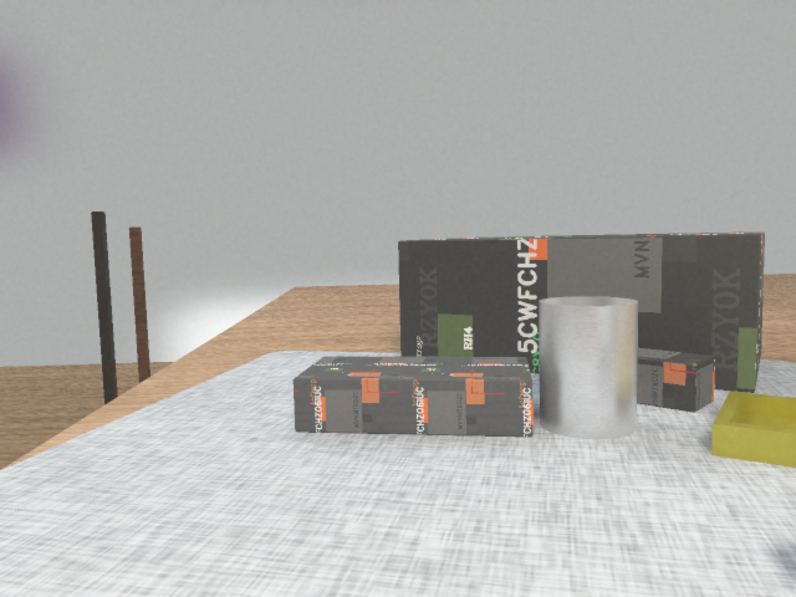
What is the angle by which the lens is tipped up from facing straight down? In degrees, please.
84
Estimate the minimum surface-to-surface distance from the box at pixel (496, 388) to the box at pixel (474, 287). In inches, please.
3.2
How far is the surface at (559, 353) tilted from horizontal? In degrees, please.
90
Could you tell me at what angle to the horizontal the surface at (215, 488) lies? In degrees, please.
0
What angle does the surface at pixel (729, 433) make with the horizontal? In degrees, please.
89
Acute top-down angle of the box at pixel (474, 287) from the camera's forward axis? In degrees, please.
60
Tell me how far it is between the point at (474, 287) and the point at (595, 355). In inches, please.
6.7
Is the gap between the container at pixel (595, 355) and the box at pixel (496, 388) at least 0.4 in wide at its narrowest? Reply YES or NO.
NO
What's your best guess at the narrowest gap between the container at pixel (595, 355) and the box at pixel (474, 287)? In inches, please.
3.2
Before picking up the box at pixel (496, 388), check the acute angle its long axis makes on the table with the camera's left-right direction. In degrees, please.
8
